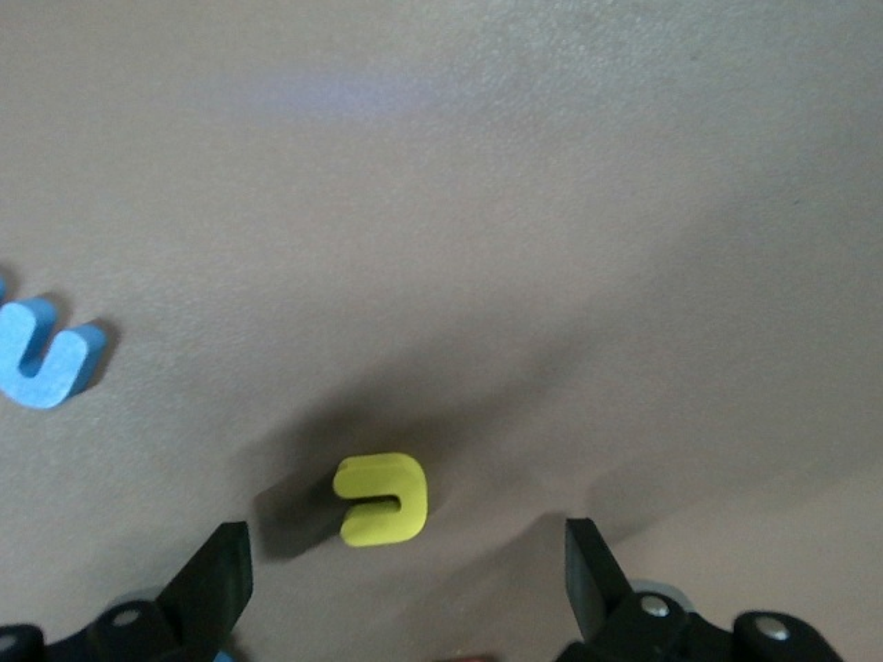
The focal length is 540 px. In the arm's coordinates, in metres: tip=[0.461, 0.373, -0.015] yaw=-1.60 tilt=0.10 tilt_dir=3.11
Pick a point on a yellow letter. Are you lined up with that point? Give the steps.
Yellow letter: at (382, 499)
Where the gripper would land: (409, 527)
Error right in the picture ≈ -0.006 m
Error up in the picture ≈ 0.017 m
Picture right, in the arm's axes = (cos(yaw), sin(yaw)) = (cos(-1.60), sin(-1.60)) = (-0.029, -1.000)
Picture up, in the arm's axes = (-sin(yaw), cos(yaw)) = (1.000, -0.029)
Move = error right * picture right + error up * picture up = -0.006 * (-0.029, -1.000) + 0.017 * (1.000, -0.029) = (0.017, 0.006) m
Goal = tip + move = (0.461, 0.373) + (0.017, 0.006) = (0.478, 0.379) m
Distance to move = sqrt(0.017^2 + 0.006^2) = 0.018 m
Lined up (within 0.02 m)? 0.018 < 0.02, so yes
